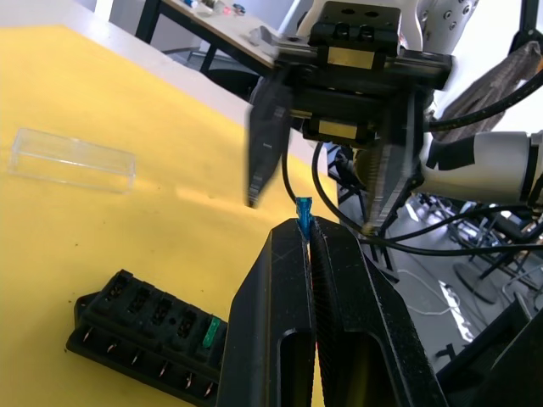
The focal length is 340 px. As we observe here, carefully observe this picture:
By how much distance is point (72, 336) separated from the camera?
0.179 metres

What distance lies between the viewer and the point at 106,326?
18.2 centimetres

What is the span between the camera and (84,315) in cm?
17.8

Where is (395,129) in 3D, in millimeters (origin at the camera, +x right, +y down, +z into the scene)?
(52, -32, 137)

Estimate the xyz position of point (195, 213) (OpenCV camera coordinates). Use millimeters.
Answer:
(-72, 7, 326)

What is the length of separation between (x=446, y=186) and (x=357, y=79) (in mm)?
199

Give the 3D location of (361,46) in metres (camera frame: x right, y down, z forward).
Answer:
(0.040, -0.070, 0.144)

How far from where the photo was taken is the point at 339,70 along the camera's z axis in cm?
15.3

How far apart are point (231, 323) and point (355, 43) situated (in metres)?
0.132

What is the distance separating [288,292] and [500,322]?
76.5 centimetres

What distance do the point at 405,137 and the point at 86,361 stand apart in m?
0.197

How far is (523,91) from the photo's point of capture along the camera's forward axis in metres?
0.155

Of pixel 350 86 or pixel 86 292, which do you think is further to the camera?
pixel 86 292

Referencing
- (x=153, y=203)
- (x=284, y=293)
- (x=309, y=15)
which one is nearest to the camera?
(x=284, y=293)

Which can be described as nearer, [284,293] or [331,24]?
[284,293]

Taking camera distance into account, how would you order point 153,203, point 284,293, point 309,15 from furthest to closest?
1. point 153,203
2. point 309,15
3. point 284,293

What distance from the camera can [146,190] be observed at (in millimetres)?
315

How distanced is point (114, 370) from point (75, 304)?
0.044 metres

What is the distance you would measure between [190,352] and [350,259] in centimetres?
15.1

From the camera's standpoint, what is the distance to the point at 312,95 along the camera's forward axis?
0.544ft

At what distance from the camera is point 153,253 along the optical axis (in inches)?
10.30

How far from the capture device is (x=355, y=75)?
15.2 centimetres
